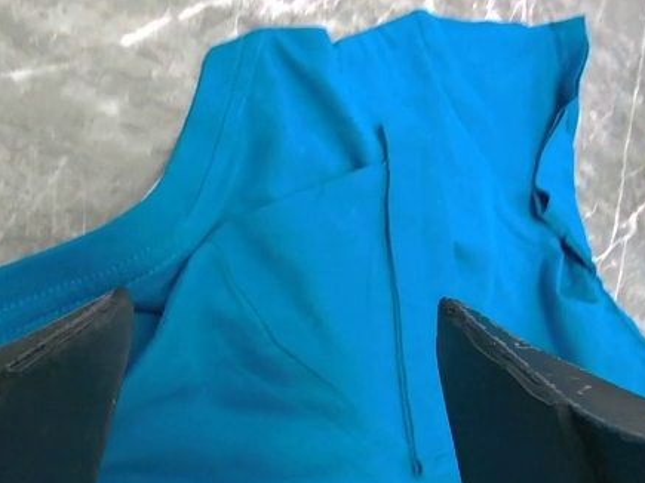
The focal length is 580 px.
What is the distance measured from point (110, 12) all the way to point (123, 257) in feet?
0.304

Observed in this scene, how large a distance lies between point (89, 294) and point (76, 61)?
3.27 inches

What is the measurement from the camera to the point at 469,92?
1.133ft

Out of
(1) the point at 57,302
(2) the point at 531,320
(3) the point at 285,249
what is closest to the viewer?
(1) the point at 57,302

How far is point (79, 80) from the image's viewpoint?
0.665ft

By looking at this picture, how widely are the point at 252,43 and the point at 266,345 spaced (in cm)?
12.6

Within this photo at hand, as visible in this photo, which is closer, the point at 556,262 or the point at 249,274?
the point at 249,274

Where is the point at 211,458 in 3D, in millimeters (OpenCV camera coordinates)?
(-41, 81, 214)

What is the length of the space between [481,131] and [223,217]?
0.190 metres

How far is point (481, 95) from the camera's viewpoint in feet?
1.162

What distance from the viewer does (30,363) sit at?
95 millimetres

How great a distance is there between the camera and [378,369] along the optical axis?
274mm

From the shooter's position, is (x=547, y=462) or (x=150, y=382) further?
(x=150, y=382)

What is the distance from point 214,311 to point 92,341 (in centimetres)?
10.0

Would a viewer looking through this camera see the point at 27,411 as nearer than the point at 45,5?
Yes

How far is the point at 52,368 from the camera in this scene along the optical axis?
10.2cm

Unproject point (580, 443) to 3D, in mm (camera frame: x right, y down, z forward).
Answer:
(32, 25, 72)

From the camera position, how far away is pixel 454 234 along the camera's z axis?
0.317m

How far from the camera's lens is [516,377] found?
0.094 metres

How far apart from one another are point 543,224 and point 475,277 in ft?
0.258

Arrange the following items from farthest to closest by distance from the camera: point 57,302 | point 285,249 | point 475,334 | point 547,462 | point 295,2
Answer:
point 295,2, point 285,249, point 57,302, point 475,334, point 547,462

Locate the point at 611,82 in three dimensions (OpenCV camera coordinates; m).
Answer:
(0.239, -0.132, 0.484)

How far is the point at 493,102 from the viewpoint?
362mm
